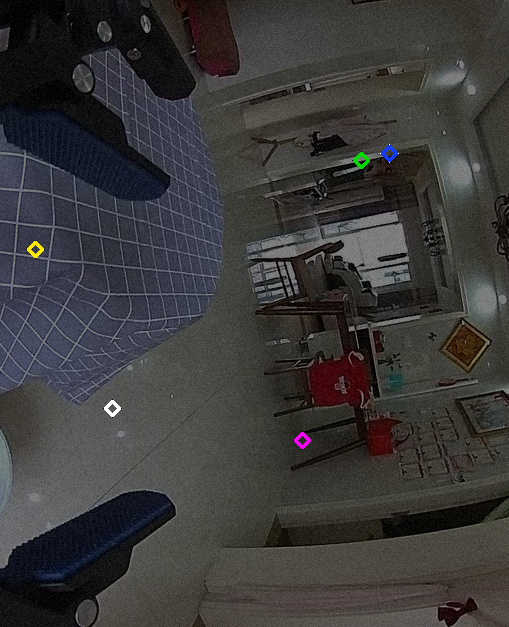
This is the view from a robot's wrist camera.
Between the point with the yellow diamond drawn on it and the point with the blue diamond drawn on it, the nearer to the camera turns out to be the point with the yellow diamond drawn on it.
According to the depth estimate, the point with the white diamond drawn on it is 4.7ft from the camera.
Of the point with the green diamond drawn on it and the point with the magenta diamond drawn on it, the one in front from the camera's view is the point with the magenta diamond drawn on it.
